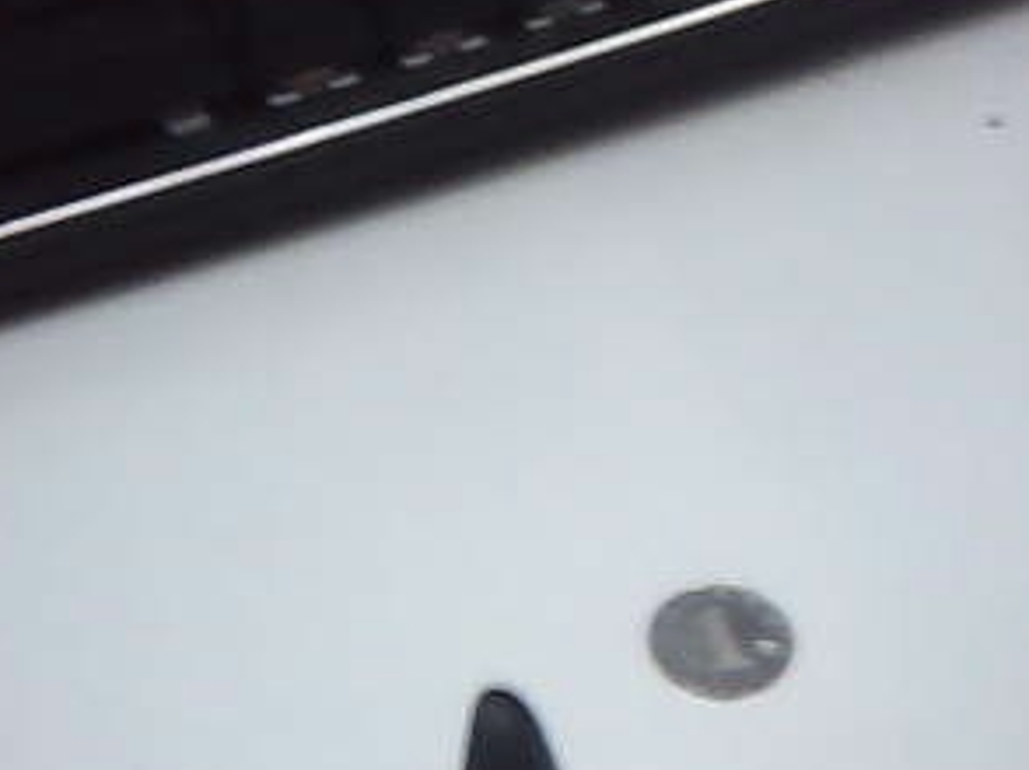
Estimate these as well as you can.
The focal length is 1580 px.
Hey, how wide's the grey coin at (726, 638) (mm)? Around 18 mm
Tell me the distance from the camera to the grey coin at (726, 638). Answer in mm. Around 208 mm
